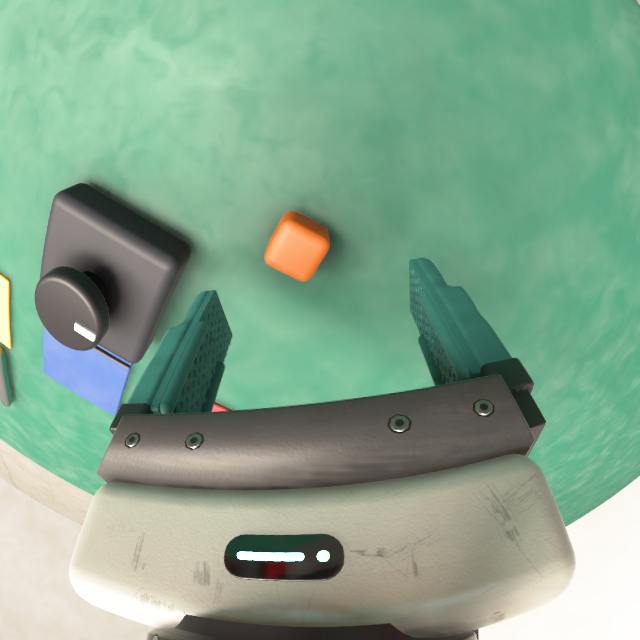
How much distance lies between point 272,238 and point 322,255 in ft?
0.095

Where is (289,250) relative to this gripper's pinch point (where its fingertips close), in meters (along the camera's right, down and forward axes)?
(-0.014, -0.027, 0.016)

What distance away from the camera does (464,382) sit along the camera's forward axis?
65mm

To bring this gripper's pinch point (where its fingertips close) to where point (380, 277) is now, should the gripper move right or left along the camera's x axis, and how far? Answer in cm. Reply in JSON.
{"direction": "right", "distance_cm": 4.3}

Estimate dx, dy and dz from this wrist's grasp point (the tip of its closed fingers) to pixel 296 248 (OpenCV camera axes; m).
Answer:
(-0.010, -0.028, 0.016)

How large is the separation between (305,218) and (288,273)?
3.4 centimetres

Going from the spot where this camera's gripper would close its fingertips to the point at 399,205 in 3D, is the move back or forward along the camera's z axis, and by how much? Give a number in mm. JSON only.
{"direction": "forward", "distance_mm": 32}

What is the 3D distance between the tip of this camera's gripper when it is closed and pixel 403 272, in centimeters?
8.4

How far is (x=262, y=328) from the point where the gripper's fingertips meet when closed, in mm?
92

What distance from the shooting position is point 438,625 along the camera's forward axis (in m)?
0.028

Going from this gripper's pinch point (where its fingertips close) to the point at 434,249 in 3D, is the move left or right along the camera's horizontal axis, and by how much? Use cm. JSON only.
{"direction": "right", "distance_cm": 7.8}

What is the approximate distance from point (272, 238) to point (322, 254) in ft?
0.095

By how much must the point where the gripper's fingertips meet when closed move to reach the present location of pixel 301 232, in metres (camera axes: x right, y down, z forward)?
(-0.007, -0.036, 0.012)

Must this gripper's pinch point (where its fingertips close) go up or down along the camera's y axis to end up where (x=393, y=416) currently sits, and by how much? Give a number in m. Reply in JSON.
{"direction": "down", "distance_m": 0.029}

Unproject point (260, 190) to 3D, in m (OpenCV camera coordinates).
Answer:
(-0.035, -0.076, 0.179)

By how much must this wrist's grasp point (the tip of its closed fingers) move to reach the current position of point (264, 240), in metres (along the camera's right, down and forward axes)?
(-0.032, -0.040, 0.044)

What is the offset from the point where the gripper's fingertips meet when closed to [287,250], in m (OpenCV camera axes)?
(-0.015, -0.027, 0.016)

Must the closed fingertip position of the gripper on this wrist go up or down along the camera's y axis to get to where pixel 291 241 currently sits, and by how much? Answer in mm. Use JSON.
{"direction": "up", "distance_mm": 31}

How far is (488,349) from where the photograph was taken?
0.276 ft

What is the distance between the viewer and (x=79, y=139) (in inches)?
5.85
